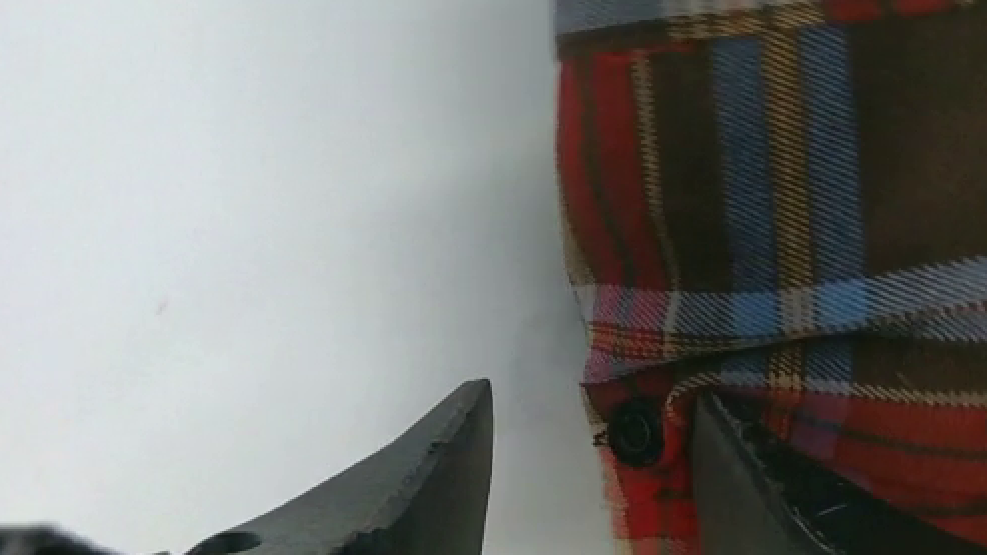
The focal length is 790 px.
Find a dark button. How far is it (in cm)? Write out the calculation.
Location: (636, 436)
Edges: (635, 402), (635, 466)
Apparent size = 466 - 402 = 64 px
Physical size ≈ 1.2 cm
Depth = focal length × physical size / apparent size = 790 × 1.2 / 64 = 14.8 cm
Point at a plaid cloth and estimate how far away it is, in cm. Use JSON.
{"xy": [894, 82], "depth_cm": 12.6}
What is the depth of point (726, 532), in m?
0.111
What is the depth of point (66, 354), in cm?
17.1
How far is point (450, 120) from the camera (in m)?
0.170
